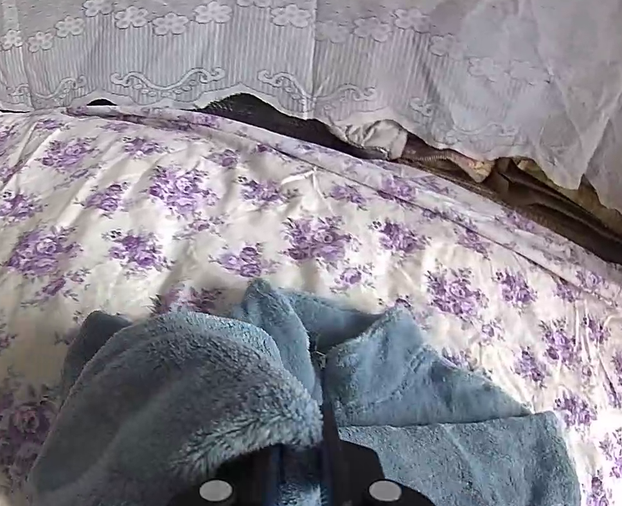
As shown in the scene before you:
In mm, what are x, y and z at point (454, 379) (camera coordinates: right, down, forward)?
(122, 103, 306)

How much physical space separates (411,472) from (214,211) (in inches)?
12.39

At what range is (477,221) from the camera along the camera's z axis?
1.559 ft

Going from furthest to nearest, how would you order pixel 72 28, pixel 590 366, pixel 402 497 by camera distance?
1. pixel 72 28
2. pixel 590 366
3. pixel 402 497

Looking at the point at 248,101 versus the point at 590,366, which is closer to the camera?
the point at 590,366

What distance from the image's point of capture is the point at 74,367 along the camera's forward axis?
216 millimetres

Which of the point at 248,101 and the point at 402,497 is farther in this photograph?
the point at 248,101

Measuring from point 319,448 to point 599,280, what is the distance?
0.567 m

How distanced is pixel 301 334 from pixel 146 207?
0.209 meters

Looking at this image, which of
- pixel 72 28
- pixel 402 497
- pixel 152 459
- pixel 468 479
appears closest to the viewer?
pixel 402 497

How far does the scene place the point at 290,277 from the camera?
377 millimetres

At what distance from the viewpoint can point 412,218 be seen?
1.522 ft

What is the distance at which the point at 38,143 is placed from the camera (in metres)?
0.403

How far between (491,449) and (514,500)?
45 millimetres

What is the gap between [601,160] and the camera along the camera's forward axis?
0.527 metres

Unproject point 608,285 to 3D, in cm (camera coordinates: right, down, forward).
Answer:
(44.9, 2.8, 47.3)

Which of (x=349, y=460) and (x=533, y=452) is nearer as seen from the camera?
(x=349, y=460)

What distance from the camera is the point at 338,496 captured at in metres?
0.070

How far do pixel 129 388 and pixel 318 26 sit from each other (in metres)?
0.552

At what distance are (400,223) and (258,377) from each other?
374 millimetres

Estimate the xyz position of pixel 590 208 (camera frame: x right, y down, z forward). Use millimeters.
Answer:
(519, -106, 605)

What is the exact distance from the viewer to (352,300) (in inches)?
14.68

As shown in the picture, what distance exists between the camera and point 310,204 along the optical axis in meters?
0.441
